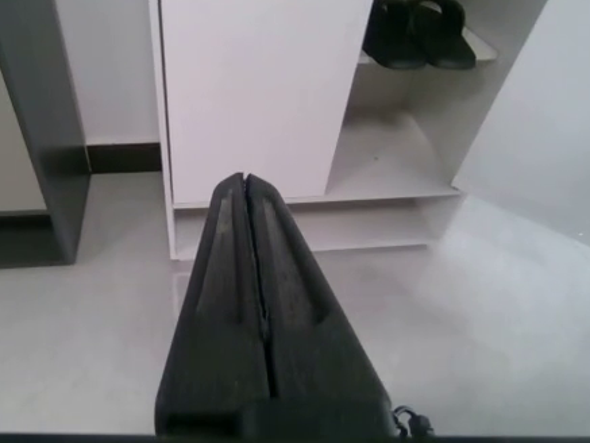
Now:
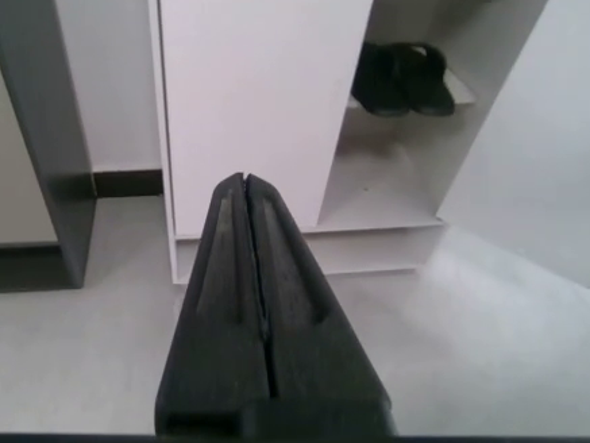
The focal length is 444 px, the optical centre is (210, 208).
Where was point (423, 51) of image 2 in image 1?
[438, 9]
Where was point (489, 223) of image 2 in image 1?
[510, 191]
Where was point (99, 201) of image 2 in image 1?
[93, 177]
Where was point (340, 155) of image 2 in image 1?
[348, 125]
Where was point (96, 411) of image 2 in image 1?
[88, 392]
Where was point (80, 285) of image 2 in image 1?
[72, 261]
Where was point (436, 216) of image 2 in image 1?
[452, 185]
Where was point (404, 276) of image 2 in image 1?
[417, 251]
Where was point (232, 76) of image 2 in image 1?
[236, 19]
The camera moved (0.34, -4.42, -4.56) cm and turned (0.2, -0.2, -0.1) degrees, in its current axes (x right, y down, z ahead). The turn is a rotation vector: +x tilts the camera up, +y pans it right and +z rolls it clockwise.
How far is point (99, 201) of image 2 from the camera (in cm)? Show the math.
Match in image 1: (93, 177)
Lens distortion: small
Without the rotation = (93, 177) rotated by (-0.2, 0.2, 0.1) degrees = (95, 178)
Parallax in y = 178 − 201 = -23 px
Pixels from centre = 178 − 208 = -30 px
Depth = (focal length × move down − pixels from centre × move ahead) ÷ parallax = (444 × (-4.42) − (-30) × (-4.56)) ÷ (-23) = (-1962.48 − 136.8) ÷ (-23) = -2099.28 ÷ (-23) = 91.3 cm
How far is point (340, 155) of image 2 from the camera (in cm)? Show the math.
Match in image 1: (348, 125)
Lens distortion: small
Without the rotation = (348, 125) rotated by (-0.2, 0.2, 0.1) degrees = (350, 127)
Parallax in y = 127 − 155 = -28 px
Pixels from centre = 127 − 208 = -81 px
Depth = (focal length × move down − pixels from centre × move ahead) ÷ parallax = (444 × (-4.42) − (-81) × (-4.56)) ÷ (-28) = (-1962.48 − 369.36) ÷ (-28) = -2331.84 ÷ (-28) = 83.3 cm
